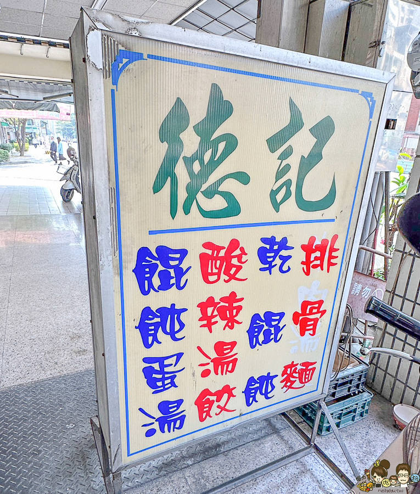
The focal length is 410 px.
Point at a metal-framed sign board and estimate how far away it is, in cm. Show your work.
Pixel: (215, 223)
Edge pixels: (195, 441), (228, 39)
Size in the image = √((228 − 195)² + (441 − 39)²) = 403 px
Physical size ≈ 120.0 cm
Depth = focal length × physical size ÷ size in the image = 410 × 120.0 ÷ 403 = 122.1 cm
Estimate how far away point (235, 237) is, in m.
1.243
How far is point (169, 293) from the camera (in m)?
1.204
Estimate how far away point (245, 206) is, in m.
1.224
